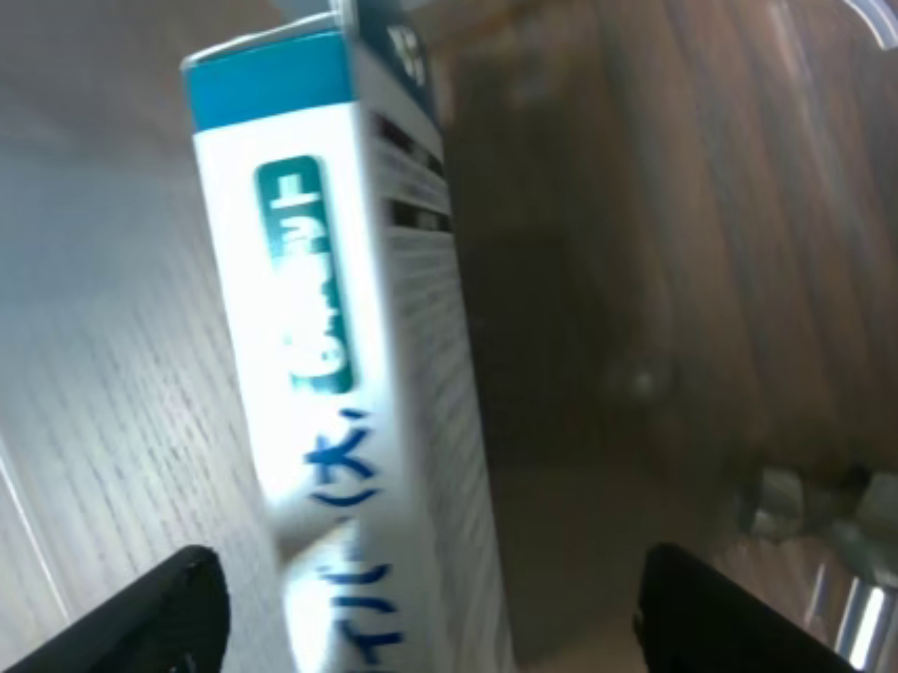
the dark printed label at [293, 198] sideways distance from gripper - Left 12 millimetres.
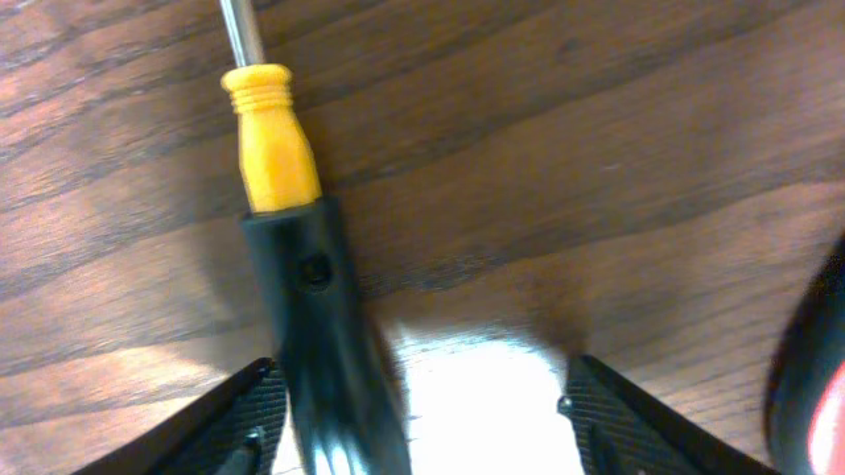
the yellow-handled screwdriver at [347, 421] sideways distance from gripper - Left 13 millimetres.
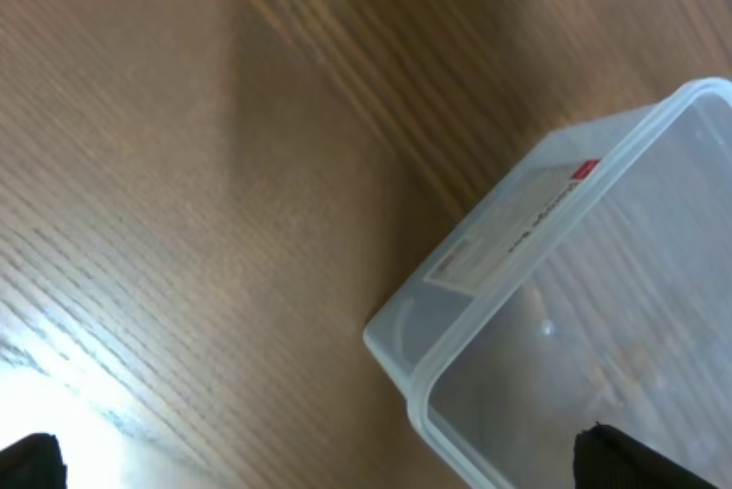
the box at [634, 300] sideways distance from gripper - Right 185 millimetres.
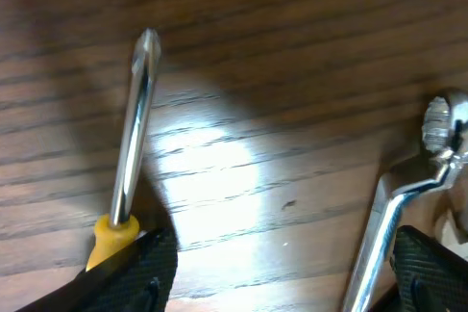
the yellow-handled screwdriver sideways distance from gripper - Left 43 millimetres.
